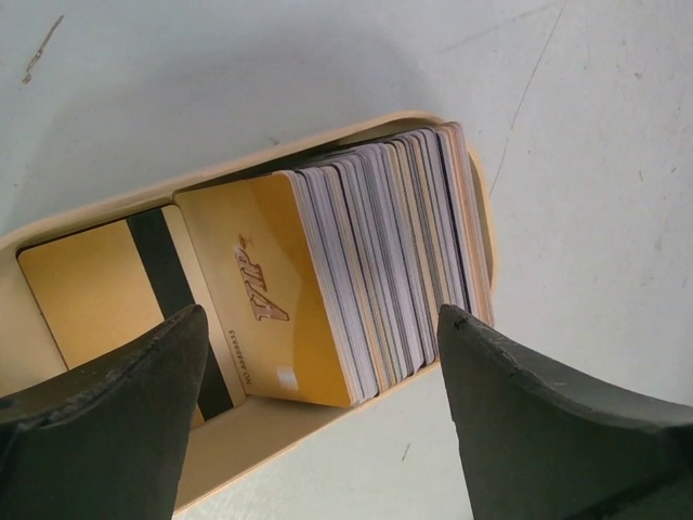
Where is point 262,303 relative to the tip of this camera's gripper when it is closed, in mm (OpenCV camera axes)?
(-22, -3, 17)

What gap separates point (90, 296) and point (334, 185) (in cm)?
9.4

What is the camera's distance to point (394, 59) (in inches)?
8.30

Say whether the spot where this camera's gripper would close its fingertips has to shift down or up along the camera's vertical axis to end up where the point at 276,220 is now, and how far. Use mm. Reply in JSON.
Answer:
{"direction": "up", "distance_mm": 31}

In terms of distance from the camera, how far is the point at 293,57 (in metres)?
0.188

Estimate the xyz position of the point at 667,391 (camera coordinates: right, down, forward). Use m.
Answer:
(0.250, 0.103, 0.371)

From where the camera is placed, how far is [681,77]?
317 mm

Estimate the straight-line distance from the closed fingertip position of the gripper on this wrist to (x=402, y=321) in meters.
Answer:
0.034

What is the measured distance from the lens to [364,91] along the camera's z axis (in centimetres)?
20.6

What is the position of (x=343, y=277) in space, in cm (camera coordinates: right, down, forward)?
(-0.1, 0.6, 15.4)

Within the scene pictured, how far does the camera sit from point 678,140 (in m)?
0.327

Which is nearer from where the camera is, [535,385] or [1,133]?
[535,385]

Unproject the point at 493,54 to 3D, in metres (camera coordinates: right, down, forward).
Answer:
(0.074, -0.104, 0.238)

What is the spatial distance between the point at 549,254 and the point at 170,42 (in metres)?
0.230

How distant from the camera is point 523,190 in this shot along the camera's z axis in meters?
0.262

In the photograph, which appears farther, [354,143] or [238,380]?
[238,380]

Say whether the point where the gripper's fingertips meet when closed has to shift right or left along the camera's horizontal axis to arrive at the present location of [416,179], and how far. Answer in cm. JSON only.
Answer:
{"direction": "right", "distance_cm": 3.2}

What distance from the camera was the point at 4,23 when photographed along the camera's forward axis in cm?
14.1

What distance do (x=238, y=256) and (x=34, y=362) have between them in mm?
79

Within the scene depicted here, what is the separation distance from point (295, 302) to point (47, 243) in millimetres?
84

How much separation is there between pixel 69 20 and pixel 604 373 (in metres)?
0.360

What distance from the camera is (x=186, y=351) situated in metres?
0.125

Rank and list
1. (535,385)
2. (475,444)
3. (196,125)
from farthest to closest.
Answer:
(196,125) → (475,444) → (535,385)

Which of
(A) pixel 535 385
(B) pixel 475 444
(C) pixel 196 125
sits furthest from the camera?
(C) pixel 196 125

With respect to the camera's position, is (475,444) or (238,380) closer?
(475,444)

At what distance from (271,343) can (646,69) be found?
11.52 inches

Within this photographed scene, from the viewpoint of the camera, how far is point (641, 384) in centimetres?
35.1
